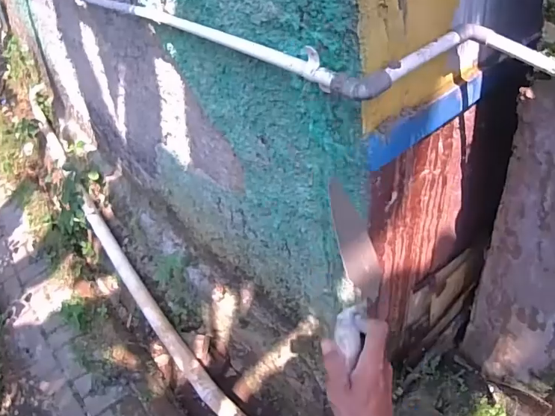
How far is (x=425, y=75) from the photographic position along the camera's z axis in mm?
687

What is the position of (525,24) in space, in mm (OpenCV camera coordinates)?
(531, -399, 839)

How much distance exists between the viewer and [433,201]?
0.93m

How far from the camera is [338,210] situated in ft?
1.60

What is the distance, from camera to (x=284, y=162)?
0.89 m

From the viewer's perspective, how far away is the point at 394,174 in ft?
2.49

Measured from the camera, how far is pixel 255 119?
884mm

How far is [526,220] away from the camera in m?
0.82

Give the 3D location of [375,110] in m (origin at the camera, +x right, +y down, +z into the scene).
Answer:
(0.138, -0.139, 0.638)

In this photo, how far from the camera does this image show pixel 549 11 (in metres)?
0.56

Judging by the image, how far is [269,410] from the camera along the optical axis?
1658mm

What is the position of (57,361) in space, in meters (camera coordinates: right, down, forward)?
(-0.976, 0.675, 1.788)
